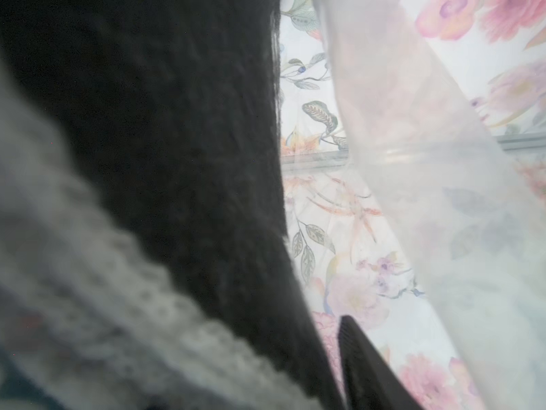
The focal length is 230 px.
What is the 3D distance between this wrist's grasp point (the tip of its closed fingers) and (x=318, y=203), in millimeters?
506

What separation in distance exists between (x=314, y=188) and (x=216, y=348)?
1.834ft

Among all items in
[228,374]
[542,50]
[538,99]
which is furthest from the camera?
[538,99]

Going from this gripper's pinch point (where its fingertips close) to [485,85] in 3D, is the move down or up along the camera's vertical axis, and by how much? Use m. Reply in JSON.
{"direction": "up", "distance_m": 0.276}

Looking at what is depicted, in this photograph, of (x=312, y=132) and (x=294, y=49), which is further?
(x=312, y=132)

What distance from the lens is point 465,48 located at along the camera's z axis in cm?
37.7

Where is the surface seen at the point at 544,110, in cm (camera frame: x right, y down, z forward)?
(62.1, -20.3, 48.6)

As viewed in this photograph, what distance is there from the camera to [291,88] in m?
0.451

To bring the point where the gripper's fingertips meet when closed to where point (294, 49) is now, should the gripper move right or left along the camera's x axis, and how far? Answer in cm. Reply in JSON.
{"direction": "right", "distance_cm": 3.1}

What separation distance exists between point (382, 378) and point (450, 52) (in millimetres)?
523

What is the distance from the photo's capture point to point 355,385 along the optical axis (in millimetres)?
70

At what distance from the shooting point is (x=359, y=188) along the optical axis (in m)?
0.588

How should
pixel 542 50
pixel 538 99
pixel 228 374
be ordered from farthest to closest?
1. pixel 538 99
2. pixel 542 50
3. pixel 228 374

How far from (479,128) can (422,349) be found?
495mm

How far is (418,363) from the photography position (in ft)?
1.416

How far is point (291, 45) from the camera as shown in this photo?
0.379 m

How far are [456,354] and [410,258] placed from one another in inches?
7.14

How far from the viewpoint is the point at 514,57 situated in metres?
0.386

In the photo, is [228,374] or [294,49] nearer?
[228,374]

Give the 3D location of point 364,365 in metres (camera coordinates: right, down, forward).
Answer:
(0.027, 0.044, 0.067)

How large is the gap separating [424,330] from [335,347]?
0.592ft

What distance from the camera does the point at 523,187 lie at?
0.525 metres

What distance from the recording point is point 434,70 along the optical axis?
420mm

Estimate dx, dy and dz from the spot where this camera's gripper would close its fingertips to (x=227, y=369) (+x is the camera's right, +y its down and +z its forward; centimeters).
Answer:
(-1.8, -0.5, -2.9)

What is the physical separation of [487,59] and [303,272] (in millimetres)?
525

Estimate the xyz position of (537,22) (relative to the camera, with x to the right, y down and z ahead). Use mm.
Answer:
(427, -275, 339)
